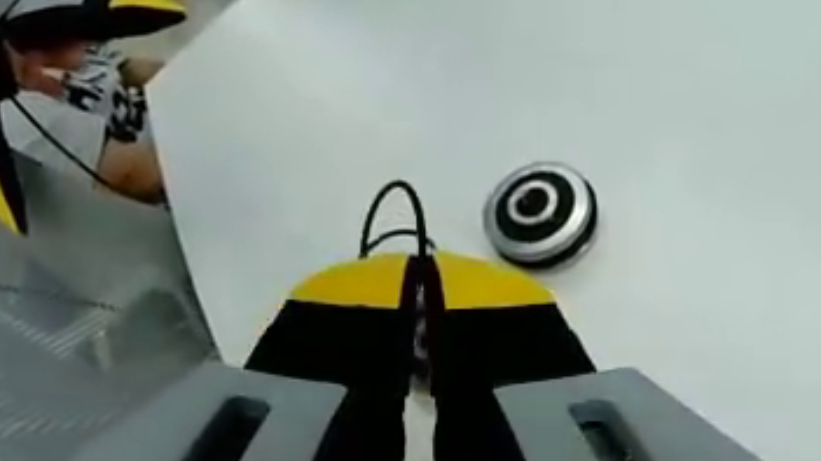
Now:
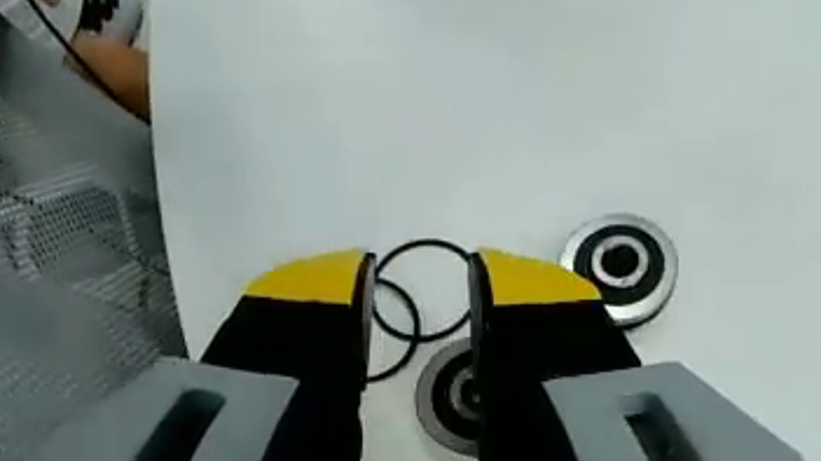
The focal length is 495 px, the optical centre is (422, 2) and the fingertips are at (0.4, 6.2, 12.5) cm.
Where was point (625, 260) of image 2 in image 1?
[536, 201]
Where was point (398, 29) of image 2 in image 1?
[357, 61]
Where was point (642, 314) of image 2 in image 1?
[557, 246]
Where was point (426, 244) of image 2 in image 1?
[403, 233]
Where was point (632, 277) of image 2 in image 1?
[544, 213]
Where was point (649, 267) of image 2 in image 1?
[559, 202]
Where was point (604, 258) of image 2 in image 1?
[518, 204]
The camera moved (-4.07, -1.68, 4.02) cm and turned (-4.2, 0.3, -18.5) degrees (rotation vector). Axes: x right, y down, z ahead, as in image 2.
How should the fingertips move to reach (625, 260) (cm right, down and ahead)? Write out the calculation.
Same point in image 1: (536, 201)
Lens distortion: too large to triangulate
Depth ≈ 13.7 cm
Right of the camera ≈ 6.7 cm
Down from the camera ≈ 8.5 cm
From the fingertips = (right, down, depth) − fingertips = (6.7, 8.5, 13.7) − (0.4, 6.2, 12.5) = (6.3, 2.3, 1.2) cm
Between the fingers? no
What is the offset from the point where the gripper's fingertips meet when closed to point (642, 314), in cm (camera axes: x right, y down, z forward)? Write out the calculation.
Same point in image 1: (557, 246)
Lens distortion: too large to triangulate
Depth ≈ 12.2 cm
Right of the camera ≈ 6.9 cm
Down from the camera ≈ 9.8 cm
From the fingertips = (right, down, depth) − fingertips = (6.9, 9.8, 12.2) − (0.4, 6.2, 12.5) = (6.5, 3.6, -0.3) cm
Between the fingers? no
